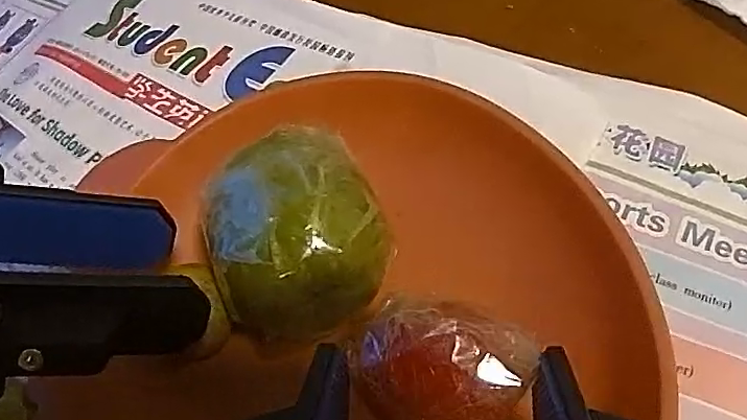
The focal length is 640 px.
Q1. Tell me how wide the green fruit seen at 298,241 is. Measure in cm.
A1. About 4.0cm.

Q2. From this vantage point, how far off is the green fruit seen at 298,241? Measure in cm.
A2. About 13.2cm.

